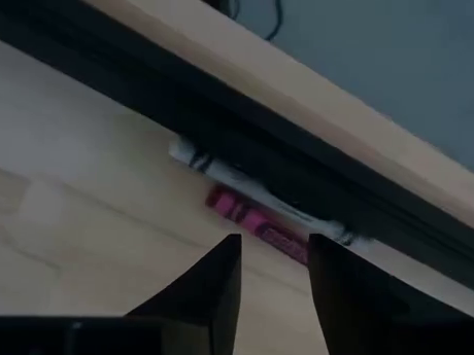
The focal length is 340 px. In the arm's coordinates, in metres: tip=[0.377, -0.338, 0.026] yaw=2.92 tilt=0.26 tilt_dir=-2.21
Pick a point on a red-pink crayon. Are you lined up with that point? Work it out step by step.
Red-pink crayon: pixel (259, 221)
Spot straight below the gripper: (269, 228)
Offset right in the image ≈ -0.005 m
Offset up in the image ≈ 0.003 m
Image right, in the arm's axes = (cos(yaw), sin(yaw)) = (cos(2.92), sin(2.92)) = (-0.976, 0.220)
Image up, in the arm's axes = (-sin(yaw), cos(yaw)) = (-0.220, -0.976)
Move = offset right * image right + offset up * image up = -0.005 * (-0.976, 0.220) + 0.003 * (-0.220, -0.976) = (0.004, -0.004) m
Goal = tip + move = (0.377, -0.338) + (0.004, -0.004) = (0.381, -0.342) m
Distance to move = sqrt(0.004^2 + (-0.004)^2) = 0.006 m
Lined up (within 0.02 m)? 0.006 < 0.02, so yes
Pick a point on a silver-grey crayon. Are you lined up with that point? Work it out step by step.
Silver-grey crayon: pixel (254, 189)
Spot straight below the gripper: (269, 228)
Offset right in the image ≈ -0.007 m
Offset up in the image ≈ 0.016 m
Image right, in the arm's axes = (cos(yaw), sin(yaw)) = (cos(2.92), sin(2.92)) = (-0.976, 0.220)
Image up, in the arm's axes = (-sin(yaw), cos(yaw)) = (-0.220, -0.976)
Move = offset right * image right + offset up * image up = -0.007 * (-0.976, 0.220) + 0.016 * (-0.220, -0.976) = (0.003, -0.017) m
Goal = tip + move = (0.377, -0.338) + (0.003, -0.017) = (0.380, -0.355) m
Distance to move = sqrt(0.003^2 + (-0.017)^2) = 0.017 m
Lined up (within 0.02 m)? 0.017 < 0.02, so yes
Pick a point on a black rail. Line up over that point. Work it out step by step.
Black rail: pixel (222, 112)
Spot straight below the gripper: (269, 228)
Offset right in the image ≈ -0.019 m
Offset up in the image ≈ 0.042 m
Image right, in the arm's axes = (cos(yaw), sin(yaw)) = (cos(2.92), sin(2.92)) = (-0.976, 0.220)
Image up, in the arm's axes = (-sin(yaw), cos(yaw)) = (-0.220, -0.976)
Move = offset right * image right + offset up * image up = -0.019 * (-0.976, 0.220) + 0.042 * (-0.220, -0.976) = (0.009, -0.045) m
Goal = tip + move = (0.377, -0.338) + (0.009, -0.045) = (0.386, -0.383) m
Distance to move = sqrt(0.009^2 + (-0.045)^2) = 0.046 m
Lined up before the move (within 0.02 m)? 0.046 >= 0.02, so no
